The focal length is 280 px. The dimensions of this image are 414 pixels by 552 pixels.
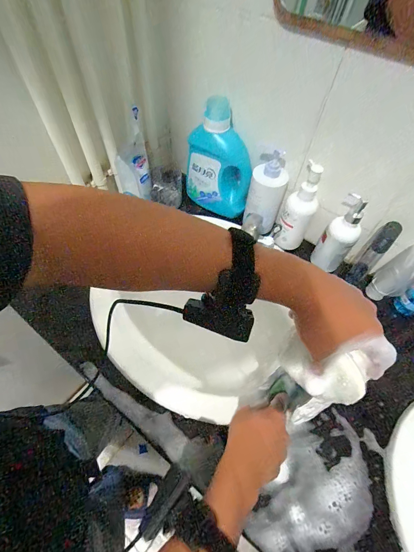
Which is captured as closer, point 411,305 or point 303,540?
point 303,540

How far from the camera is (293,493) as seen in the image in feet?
1.479

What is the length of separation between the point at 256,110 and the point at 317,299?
609mm

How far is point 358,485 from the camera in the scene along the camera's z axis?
459mm

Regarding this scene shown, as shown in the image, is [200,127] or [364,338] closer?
[364,338]

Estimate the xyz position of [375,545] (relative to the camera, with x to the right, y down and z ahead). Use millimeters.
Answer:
(252, 403, 419)

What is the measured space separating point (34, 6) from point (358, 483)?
78.1cm

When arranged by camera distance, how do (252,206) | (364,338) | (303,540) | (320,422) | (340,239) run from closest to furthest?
1. (364,338)
2. (303,540)
3. (320,422)
4. (340,239)
5. (252,206)

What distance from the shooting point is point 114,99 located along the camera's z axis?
25.27 inches

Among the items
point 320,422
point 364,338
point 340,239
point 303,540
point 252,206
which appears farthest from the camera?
point 252,206

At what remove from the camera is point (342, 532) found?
42.7 cm

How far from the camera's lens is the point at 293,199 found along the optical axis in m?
0.614

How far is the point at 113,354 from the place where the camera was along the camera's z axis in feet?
1.766

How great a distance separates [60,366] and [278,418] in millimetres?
706

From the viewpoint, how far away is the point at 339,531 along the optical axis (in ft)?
1.403

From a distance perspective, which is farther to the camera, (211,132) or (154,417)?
(211,132)

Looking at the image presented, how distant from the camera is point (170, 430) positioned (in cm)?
49.3

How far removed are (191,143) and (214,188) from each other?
11.8cm

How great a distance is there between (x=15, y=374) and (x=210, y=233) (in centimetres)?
82.5

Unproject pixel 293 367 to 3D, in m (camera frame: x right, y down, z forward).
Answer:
(0.103, 0.109, 0.336)

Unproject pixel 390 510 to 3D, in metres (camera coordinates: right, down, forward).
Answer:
(0.289, 0.369, 0.442)

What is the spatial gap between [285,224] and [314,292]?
1.298ft

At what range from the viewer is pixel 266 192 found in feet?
2.082
